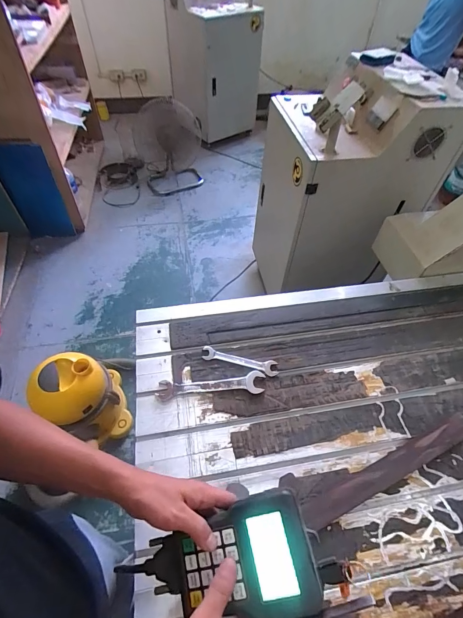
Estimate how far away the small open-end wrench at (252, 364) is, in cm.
80.8
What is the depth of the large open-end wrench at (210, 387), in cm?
76.5
